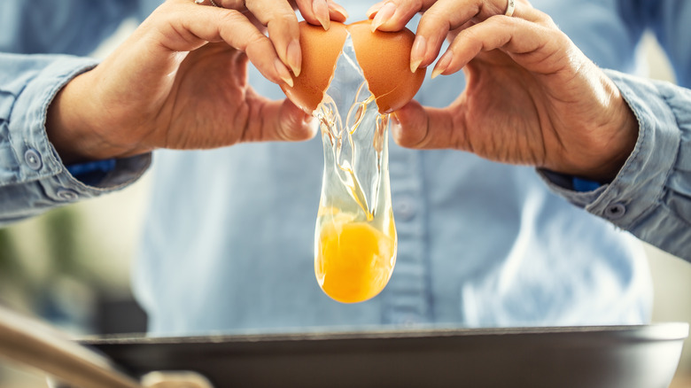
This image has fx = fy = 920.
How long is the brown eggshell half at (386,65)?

Around 4.3 centimetres long.

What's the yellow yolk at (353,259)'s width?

It measures about 3.9 centimetres.

